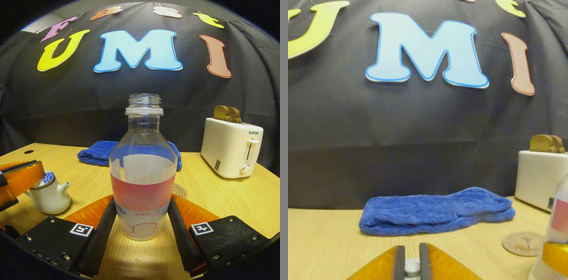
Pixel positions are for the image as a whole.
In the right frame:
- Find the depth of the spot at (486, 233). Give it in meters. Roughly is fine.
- ~0.34 m
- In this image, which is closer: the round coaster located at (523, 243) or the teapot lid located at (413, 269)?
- the teapot lid
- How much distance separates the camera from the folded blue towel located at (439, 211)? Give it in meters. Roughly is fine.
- ~0.40 m
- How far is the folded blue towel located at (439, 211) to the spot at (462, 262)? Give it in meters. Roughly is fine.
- ~0.17 m
